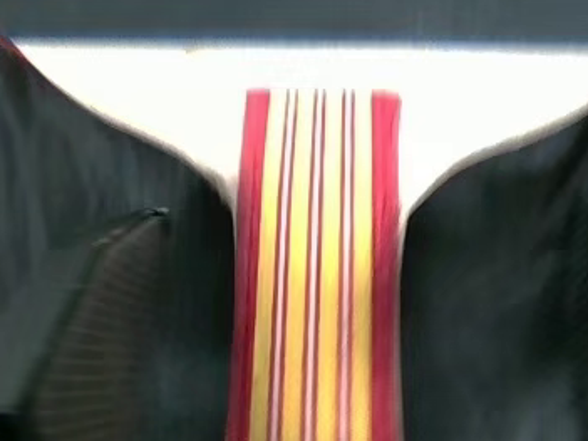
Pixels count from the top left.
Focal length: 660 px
Input: what is distance of the point at (550, 379) to the camera
[centimetres] Number only.
Output: 12.0
Input: what is distance of the point at (404, 14) to the camera
[centimetres] Number only.
Output: 12.3
Input: what is distance of the point at (191, 84) to the camera
[centimetres] Number only.
Output: 12.1
Input: what is distance of the point at (34, 411) to the camera
[centimetres] Number only.
Output: 6.2
Input: what is distance of the point at (149, 257) to the camera
[centimetres] Number only.
Output: 9.3
Input: what is distance of the point at (153, 153) to the camera
[centimetres] Number only.
Output: 12.7
Input: Is the point at (61, 47) nearer than 27 cm to the camera or not? Answer yes or no.
Output: yes
